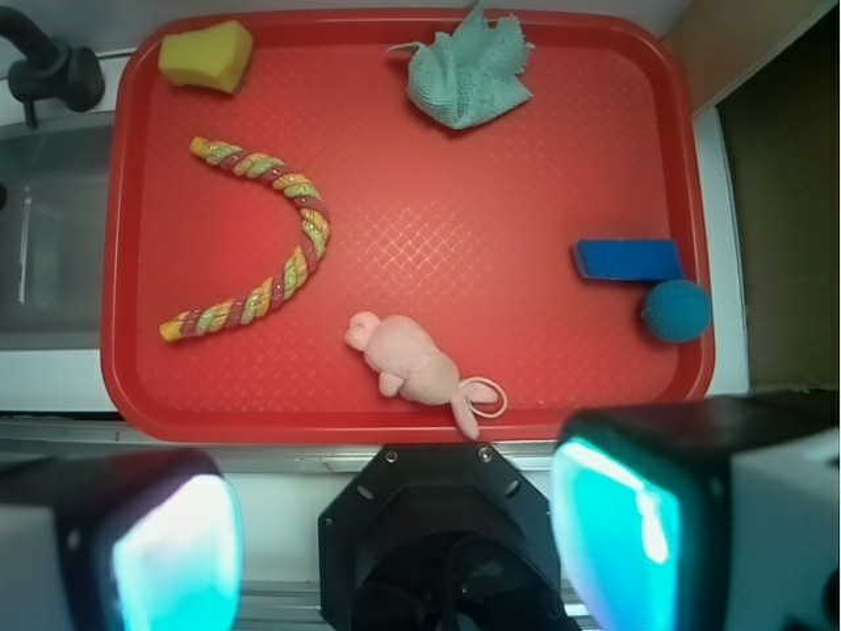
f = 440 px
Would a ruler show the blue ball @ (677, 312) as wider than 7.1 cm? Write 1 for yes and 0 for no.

0

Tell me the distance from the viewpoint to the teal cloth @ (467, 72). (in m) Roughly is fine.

About 0.29 m from the camera.

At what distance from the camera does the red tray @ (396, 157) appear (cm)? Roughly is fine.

30 cm from the camera.

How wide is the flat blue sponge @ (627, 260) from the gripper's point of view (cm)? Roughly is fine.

3 cm or so.

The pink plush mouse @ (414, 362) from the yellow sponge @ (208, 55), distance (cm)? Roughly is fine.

It's about 26 cm.

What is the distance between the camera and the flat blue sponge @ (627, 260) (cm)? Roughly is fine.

It's roughly 29 cm from the lens.

